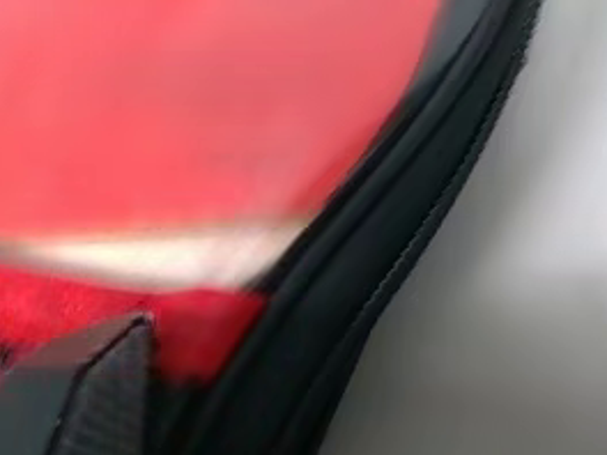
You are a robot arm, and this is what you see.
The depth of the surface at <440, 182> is 12 cm.
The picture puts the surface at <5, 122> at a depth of 13 cm.
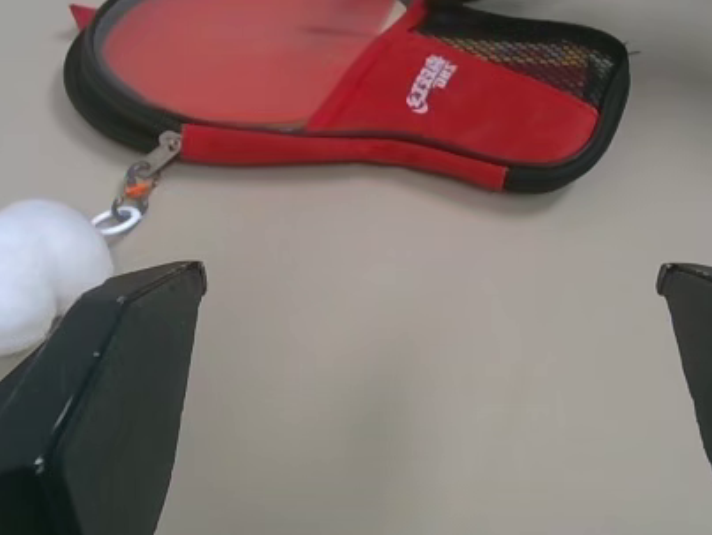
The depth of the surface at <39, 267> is 22 cm.
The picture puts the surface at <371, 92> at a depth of 31 cm.
